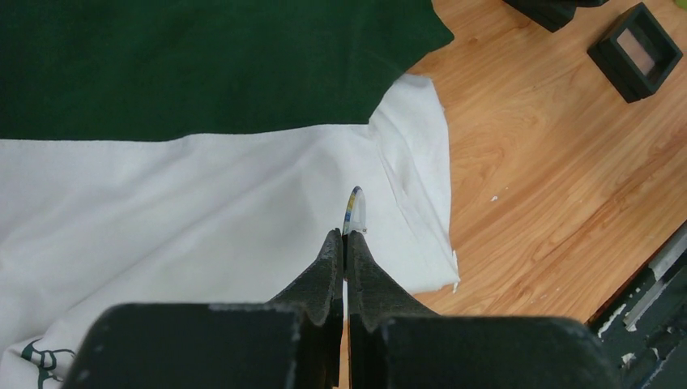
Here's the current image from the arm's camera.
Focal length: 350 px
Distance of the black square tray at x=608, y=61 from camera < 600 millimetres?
Yep
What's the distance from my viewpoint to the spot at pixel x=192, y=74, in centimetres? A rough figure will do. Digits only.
24
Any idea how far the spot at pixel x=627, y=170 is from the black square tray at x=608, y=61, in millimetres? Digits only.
106
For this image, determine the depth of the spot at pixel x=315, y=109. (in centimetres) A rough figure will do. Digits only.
22
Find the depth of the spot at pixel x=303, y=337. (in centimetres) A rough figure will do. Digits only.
3
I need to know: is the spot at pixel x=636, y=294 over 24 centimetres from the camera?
Yep
